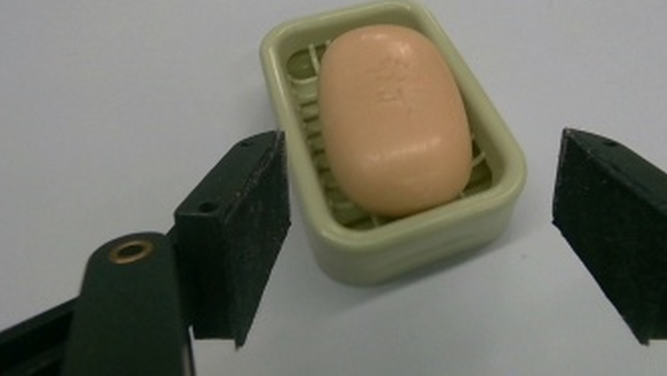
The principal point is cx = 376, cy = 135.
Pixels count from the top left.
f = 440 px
Measured from the camera, what are the coordinates of the peach oval soap bar along x right, y down, z forward? Please use metres.
(0.007, -0.006, 0.160)
